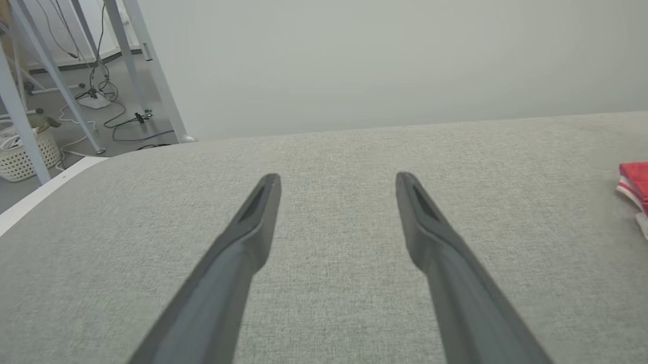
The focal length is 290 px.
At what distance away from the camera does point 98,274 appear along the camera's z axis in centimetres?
23.6

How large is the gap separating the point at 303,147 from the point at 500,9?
446mm

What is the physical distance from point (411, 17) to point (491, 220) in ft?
1.40

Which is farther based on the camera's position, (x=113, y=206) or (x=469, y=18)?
(x=469, y=18)

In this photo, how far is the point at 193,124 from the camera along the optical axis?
679 mm

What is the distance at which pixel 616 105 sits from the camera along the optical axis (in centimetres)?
58.2

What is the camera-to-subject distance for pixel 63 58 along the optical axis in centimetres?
222.2

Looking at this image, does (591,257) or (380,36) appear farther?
(380,36)

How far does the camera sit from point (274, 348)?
179mm

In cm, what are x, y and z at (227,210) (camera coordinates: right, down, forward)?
(-9.0, 2.7, 27.6)

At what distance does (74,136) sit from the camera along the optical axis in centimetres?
133.7

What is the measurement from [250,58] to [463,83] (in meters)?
0.43

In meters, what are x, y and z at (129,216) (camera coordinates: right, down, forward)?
(-0.193, 0.035, 0.289)

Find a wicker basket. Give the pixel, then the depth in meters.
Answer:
(14,153), 1.049 meters

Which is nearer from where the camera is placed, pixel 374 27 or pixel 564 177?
pixel 564 177

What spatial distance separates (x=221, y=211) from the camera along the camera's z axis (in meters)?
0.28

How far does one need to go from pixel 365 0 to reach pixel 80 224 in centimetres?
52.6

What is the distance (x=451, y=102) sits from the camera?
602mm
